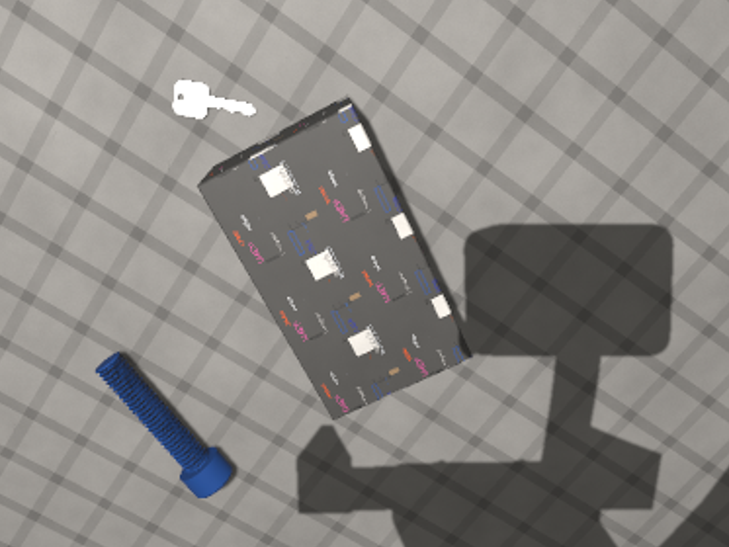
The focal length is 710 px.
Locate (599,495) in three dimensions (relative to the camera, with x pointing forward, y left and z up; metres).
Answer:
(0.511, -0.169, -0.160)

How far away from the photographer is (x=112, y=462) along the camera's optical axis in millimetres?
482

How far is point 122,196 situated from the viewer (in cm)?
42.6

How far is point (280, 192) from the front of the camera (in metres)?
0.368

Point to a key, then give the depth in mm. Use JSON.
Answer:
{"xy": [202, 100], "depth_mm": 409}

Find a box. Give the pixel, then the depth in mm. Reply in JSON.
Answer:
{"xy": [335, 258], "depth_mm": 380}

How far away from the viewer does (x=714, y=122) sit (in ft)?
1.417

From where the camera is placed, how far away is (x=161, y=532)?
1.648 feet

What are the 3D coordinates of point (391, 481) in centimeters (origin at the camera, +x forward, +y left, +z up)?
(49.8, -1.9, -14.8)

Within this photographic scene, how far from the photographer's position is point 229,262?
0.442m

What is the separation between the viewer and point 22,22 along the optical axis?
394mm

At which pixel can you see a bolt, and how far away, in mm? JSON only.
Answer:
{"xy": [169, 428], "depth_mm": 450}

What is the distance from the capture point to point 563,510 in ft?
1.684
